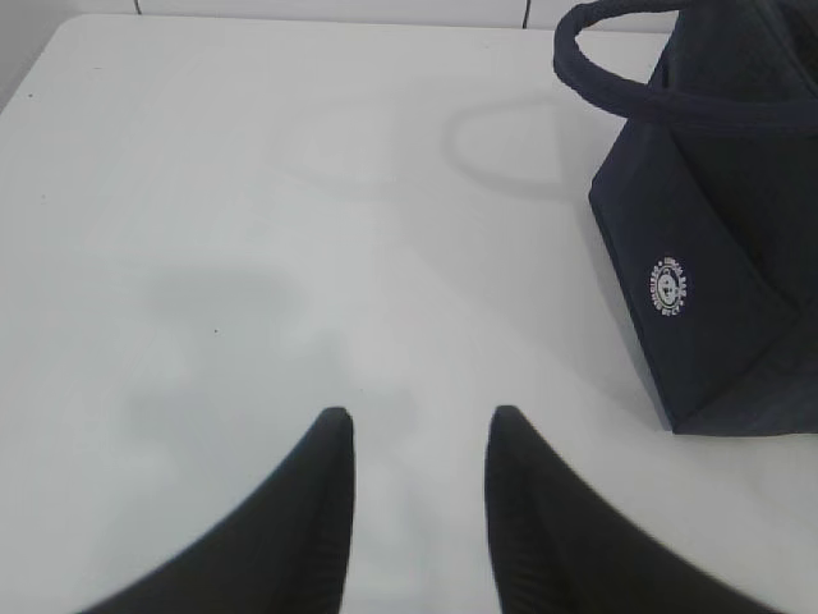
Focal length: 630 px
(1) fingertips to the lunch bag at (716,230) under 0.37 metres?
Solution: Yep
